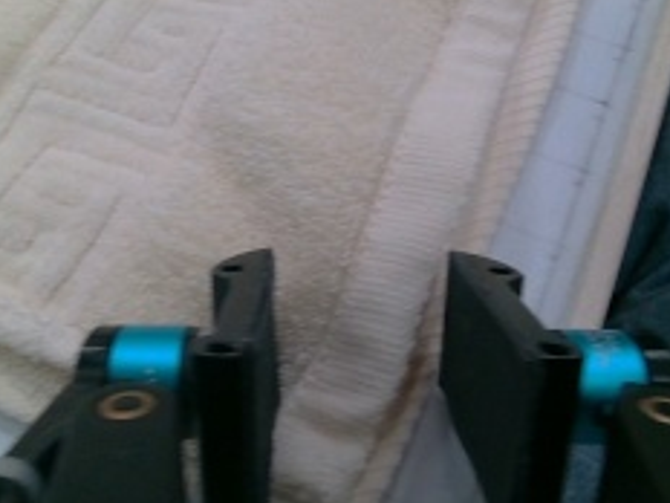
<question>closer to camera: the surface at x=278, y=50 or the surface at x=7, y=296? Reply in plain English.</question>
<answer>Pretty sure it's the surface at x=7, y=296.</answer>
<question>Report the point-to-point distance between the towel located at x=47, y=102 and the surface at x=388, y=336. Reply in plain English.</question>
<answer>I get 3.8 inches.</answer>
<question>Would you say the towel located at x=47, y=102 sits under 10 inches away from the camera? Write 1 for yes and 0 for no.</question>
<answer>1</answer>
<question>Estimate the true distance between the surface at x=157, y=501 and the surface at x=376, y=157. Reply in plain English.</question>
<answer>Roughly 3.7 inches in a straight line.</answer>
